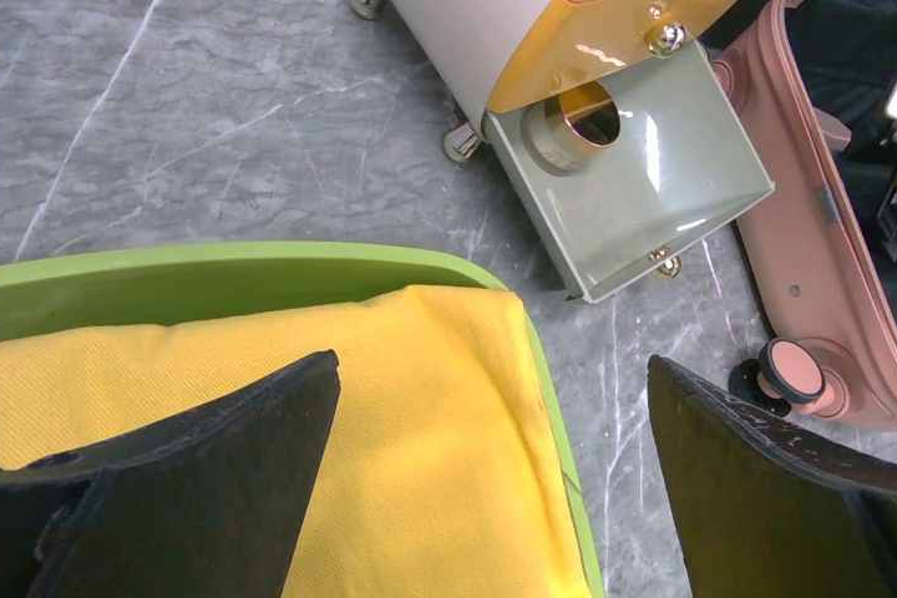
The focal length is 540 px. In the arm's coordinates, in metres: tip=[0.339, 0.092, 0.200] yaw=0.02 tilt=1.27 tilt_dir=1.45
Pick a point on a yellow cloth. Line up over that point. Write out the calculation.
Yellow cloth: at (437, 520)
Going straight down, the gripper lands at: (397, 416)
Gap right in the picture ≈ 0.021 m
Gap up in the picture ≈ -0.043 m
Picture right, in the arm's axes = (cos(yaw), sin(yaw)) = (cos(0.02), sin(0.02)) = (1.000, 0.020)
Picture up, in the arm's axes = (-sin(yaw), cos(yaw)) = (-0.020, 1.000)
Move = gap right · picture right + gap up · picture up = 0.021 · (1.000, 0.020) + (-0.043) · (-0.020, 1.000) = (0.022, -0.043) m
Goal = tip + move = (0.339, 0.092) + (0.022, -0.043) = (0.361, 0.049) m
Distance to move = √(0.022² + (-0.043)²) = 0.048 m
Lined up to begin with (within 0.02 m)? 0.048 ≥ 0.02, so no
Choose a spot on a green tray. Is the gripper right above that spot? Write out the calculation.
Green tray: at (158, 285)
Going straight down, the gripper lands at: (397, 416)
Gap right in the picture ≈ -0.104 m
Gap up in the picture ≈ 0.046 m
Picture right, in the arm's axes = (cos(yaw), sin(yaw)) = (cos(0.02), sin(0.02)) = (1.000, 0.020)
Picture up, in the arm's axes = (-sin(yaw), cos(yaw)) = (-0.020, 1.000)
Move = gap right · picture right + gap up · picture up = -0.104 · (1.000, 0.020) + 0.046 · (-0.020, 1.000) = (-0.105, 0.044) m
Goal = tip + move = (0.339, 0.092) + (-0.105, 0.044) = (0.234, 0.136) m
Distance to move = √((-0.105)² + 0.044²) = 0.114 m
Lined up (within 0.02 m)? 0.114 ≥ 0.02, so no
